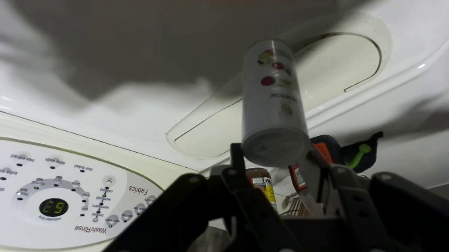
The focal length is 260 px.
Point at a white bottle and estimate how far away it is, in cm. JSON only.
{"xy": [272, 91], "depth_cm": 15.9}
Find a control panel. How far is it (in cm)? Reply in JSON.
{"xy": [62, 203], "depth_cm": 35.4}
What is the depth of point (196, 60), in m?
0.274
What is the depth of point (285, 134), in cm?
14.3
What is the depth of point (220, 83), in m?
0.307
